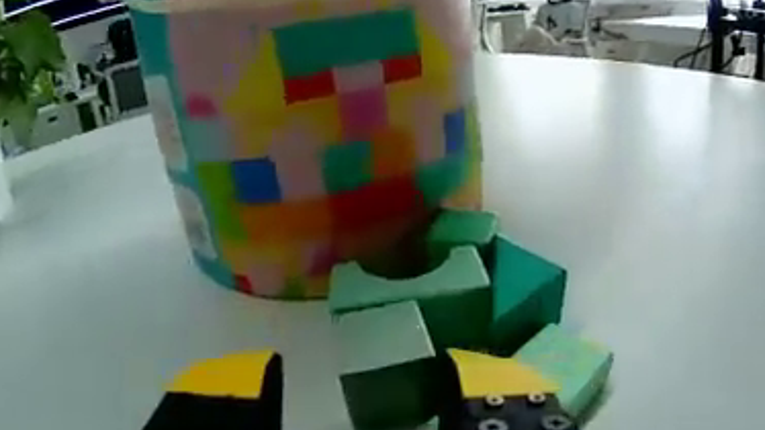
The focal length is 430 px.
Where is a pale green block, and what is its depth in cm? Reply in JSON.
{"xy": [459, 228], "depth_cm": 18.5}
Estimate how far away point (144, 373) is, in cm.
16.1
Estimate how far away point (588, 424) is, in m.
0.107
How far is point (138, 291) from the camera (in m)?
0.227
